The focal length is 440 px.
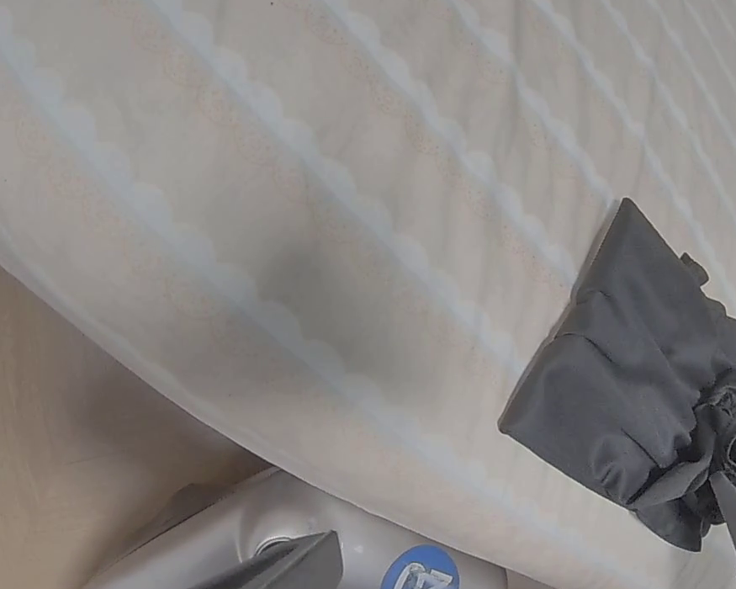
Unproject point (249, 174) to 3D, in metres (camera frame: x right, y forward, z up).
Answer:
(-0.063, 0.234, 0.061)

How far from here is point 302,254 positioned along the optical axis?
240mm

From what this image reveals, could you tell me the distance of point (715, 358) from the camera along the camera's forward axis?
0.313m

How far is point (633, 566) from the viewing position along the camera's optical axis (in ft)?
0.967

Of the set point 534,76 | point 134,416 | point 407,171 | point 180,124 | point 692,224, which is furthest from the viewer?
point 134,416

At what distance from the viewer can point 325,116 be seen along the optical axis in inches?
9.74

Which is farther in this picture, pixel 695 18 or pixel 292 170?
pixel 695 18

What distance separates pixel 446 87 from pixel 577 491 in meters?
0.300

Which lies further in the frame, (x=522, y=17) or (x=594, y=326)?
(x=522, y=17)

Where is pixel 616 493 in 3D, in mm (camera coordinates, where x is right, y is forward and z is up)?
(182, 278, -156)

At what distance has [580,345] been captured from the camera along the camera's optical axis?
26.3cm

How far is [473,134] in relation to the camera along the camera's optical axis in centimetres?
27.3

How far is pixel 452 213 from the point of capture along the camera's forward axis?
0.870 feet

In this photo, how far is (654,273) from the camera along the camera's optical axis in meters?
0.282

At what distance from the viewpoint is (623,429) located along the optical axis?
0.274 m

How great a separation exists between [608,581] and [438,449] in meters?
0.230

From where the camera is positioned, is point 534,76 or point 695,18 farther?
point 695,18

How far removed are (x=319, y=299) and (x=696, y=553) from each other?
44.6 cm

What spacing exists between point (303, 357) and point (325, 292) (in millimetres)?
36

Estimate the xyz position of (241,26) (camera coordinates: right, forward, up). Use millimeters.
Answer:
(-79, 236, 147)

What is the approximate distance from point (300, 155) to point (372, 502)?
208 millimetres

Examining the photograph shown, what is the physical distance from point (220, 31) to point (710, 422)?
1.522 feet

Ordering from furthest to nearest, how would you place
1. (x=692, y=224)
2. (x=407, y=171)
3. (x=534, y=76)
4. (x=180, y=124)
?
1. (x=692, y=224)
2. (x=534, y=76)
3. (x=407, y=171)
4. (x=180, y=124)
